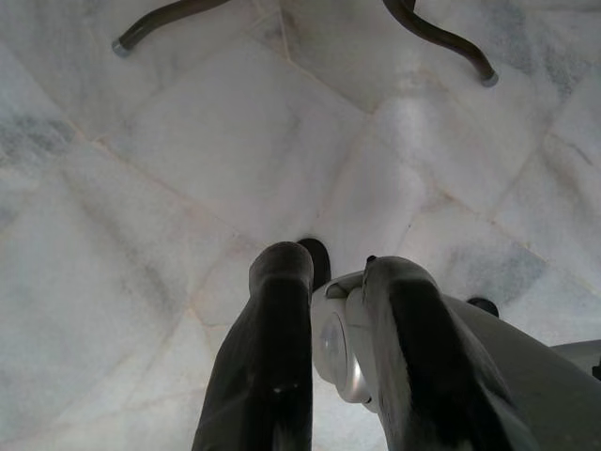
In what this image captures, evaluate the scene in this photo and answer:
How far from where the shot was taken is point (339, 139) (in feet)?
2.153

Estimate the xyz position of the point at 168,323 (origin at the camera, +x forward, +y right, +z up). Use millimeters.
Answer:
(624, -225, -165)

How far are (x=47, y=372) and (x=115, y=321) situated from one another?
135 mm

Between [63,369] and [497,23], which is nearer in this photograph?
[63,369]

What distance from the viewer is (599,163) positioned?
2.300 feet

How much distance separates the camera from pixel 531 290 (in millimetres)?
680

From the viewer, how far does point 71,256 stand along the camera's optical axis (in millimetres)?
616

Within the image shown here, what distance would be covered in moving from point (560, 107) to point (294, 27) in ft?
1.685

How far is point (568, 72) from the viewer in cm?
70.1

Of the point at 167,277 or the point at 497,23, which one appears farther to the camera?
the point at 497,23

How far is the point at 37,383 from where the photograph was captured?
606 mm

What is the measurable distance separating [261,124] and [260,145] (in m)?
0.036

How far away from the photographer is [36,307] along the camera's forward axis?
2.000 ft

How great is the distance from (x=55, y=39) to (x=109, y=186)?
260mm

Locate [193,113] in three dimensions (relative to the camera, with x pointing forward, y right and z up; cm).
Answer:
(63.6, -18.6, 18.9)

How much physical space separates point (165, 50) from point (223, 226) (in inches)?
12.42

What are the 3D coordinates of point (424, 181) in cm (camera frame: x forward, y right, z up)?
(66.8, 21.5, 7.6)

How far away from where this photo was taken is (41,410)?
606mm

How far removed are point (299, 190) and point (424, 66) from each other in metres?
0.321

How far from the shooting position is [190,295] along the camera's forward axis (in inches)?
24.72
